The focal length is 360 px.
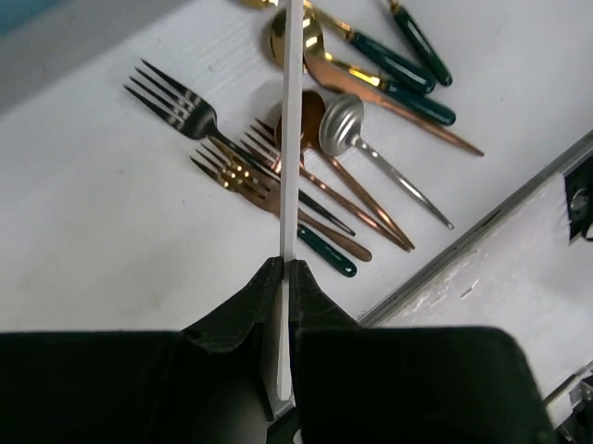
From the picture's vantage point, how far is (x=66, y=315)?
25.9cm

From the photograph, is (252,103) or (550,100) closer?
(252,103)

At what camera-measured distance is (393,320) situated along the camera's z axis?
405mm

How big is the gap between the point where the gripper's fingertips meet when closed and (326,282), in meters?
0.203

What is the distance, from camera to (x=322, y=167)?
29.7cm

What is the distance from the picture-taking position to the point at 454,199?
373 mm

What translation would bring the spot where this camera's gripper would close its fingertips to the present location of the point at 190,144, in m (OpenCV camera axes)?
(-0.069, -0.073, 0.099)

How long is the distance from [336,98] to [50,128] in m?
0.189

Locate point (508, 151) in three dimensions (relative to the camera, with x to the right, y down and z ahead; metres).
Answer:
(0.219, -0.080, 0.377)

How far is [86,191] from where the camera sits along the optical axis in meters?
0.234

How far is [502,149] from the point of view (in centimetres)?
37.4

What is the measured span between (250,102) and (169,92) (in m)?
0.054

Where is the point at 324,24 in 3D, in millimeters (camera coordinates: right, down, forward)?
(18, -142, 252)

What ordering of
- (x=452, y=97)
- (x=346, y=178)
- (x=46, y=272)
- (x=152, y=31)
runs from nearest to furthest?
(x=152, y=31) < (x=46, y=272) < (x=346, y=178) < (x=452, y=97)

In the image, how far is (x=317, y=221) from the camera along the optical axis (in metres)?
0.315

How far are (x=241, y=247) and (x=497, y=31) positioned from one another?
0.289 m

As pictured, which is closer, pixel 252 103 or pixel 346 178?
pixel 252 103

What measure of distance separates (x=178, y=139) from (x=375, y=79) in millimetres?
156

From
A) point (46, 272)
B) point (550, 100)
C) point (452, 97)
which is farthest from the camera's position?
point (550, 100)

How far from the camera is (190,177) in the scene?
0.844ft

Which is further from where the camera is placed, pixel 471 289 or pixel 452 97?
pixel 471 289

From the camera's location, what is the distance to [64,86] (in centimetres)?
20.8

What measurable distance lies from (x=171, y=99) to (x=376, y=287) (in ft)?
0.856

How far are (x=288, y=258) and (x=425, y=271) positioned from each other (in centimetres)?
30.1

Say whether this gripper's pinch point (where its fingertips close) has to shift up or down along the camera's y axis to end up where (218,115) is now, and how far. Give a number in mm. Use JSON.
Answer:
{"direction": "up", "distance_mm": 93}

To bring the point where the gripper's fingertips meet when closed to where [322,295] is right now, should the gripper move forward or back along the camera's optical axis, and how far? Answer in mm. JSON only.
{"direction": "back", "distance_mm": 48}

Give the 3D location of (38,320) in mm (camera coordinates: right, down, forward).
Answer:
(-184, 66, 253)
